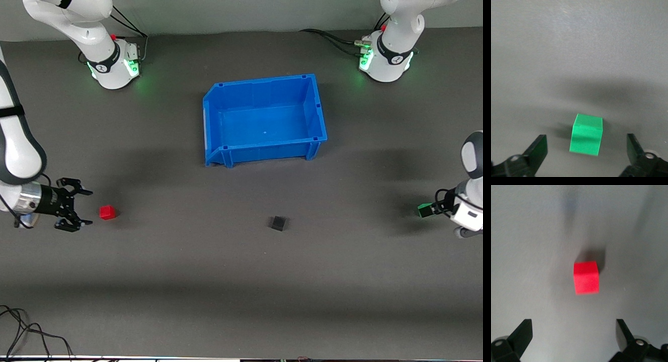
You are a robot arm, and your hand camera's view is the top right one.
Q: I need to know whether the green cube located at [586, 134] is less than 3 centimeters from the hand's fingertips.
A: yes
